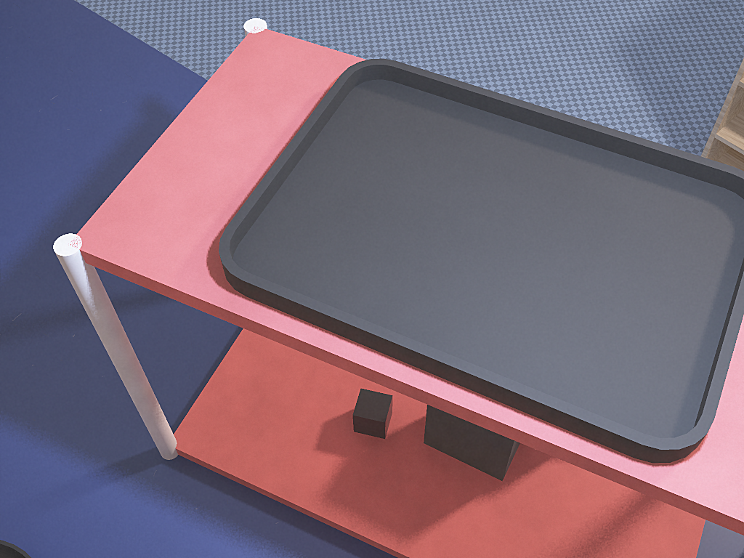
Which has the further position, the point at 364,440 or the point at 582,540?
the point at 364,440

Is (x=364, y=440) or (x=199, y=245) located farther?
(x=364, y=440)

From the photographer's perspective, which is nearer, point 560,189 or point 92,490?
point 560,189

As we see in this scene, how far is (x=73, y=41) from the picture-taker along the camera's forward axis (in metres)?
1.10

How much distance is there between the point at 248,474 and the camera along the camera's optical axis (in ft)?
2.43

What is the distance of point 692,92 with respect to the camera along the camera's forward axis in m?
2.32

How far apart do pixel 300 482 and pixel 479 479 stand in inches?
6.12

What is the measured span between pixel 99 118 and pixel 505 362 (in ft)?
2.38

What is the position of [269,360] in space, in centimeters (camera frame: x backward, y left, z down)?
(-80.8, 9.7, 7.7)

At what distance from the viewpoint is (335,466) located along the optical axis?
74.5 centimetres

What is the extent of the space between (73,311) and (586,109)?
1.75 metres

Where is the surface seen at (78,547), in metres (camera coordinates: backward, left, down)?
(-0.720, 0.249, 0.228)

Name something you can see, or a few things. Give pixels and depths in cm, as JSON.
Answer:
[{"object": "block", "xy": [373, 413], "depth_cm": 73.7}]

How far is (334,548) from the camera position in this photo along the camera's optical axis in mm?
717

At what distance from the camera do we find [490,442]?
0.69m

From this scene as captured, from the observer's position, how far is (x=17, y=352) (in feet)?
2.73

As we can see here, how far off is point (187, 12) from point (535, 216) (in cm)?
225.3

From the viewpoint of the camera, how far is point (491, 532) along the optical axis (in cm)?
70.9
